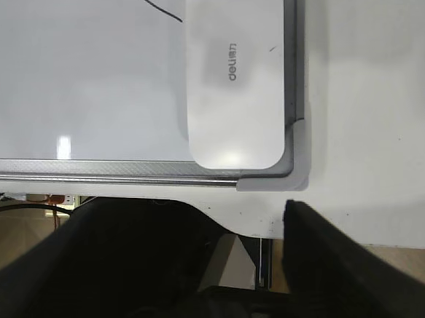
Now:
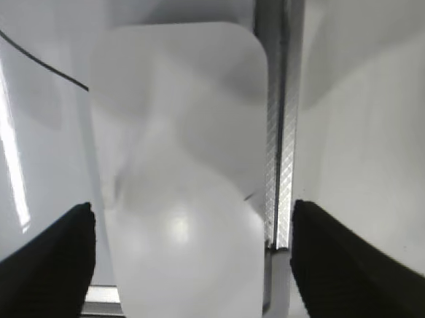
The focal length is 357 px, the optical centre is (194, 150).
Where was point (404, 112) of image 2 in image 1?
[376, 30]
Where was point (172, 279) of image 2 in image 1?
[225, 114]
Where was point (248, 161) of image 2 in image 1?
[273, 28]
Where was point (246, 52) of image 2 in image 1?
out of view
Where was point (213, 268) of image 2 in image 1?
[252, 103]
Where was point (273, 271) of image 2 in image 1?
[295, 140]
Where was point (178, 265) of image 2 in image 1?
[229, 103]
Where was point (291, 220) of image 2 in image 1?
[306, 104]
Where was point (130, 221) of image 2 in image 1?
[202, 72]
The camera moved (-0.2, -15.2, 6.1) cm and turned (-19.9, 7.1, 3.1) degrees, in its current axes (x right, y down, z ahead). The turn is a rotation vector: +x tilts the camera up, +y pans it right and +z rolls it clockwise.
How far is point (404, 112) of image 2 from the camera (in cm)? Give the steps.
In image 1: (376, 30)
Lens distortion: small
With the camera's turn undone = (376, 30) rotated by (19.9, -7.1, -3.1) degrees = (343, -131)
Shift in y = -131 - 112 = -243 px
Pixels from centre = -131 - 150 = -281 px
Depth = (focal length * move down - pixels from centre * move ahead) / shift = (357 * (-15.2) - (-281) * 6.1) / (-243) = (-5426.4 - (-1714.1)) / (-243) = -3712.3 / (-243) = 15.3 cm
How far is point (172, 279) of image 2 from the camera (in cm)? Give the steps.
In image 1: (225, 114)
Lens distortion: small
With the camera's turn undone = (225, 114) rotated by (19.9, -7.1, -3.1) degrees = (175, -22)
Shift in y = -22 - 279 = -301 px
Pixels from centre = -22 - 150 = -172 px
Depth = (focal length * move down - pixels from centre * move ahead) / shift = (357 * (-15.2) - (-172) * 6.1) / (-301) = (-5426.4 - (-1049.2)) / (-301) = -4377.2 / (-301) = 14.5 cm
